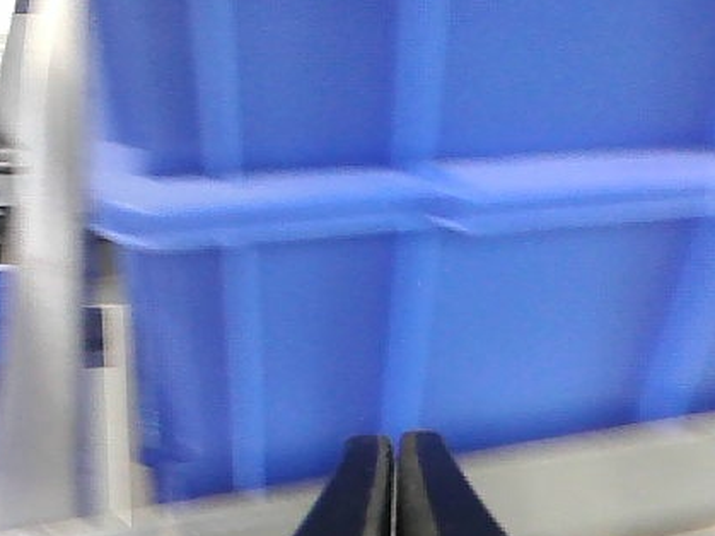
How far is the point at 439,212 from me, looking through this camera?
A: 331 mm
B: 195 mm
A
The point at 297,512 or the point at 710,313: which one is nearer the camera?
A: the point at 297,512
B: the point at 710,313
A
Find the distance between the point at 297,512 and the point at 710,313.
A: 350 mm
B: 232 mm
B
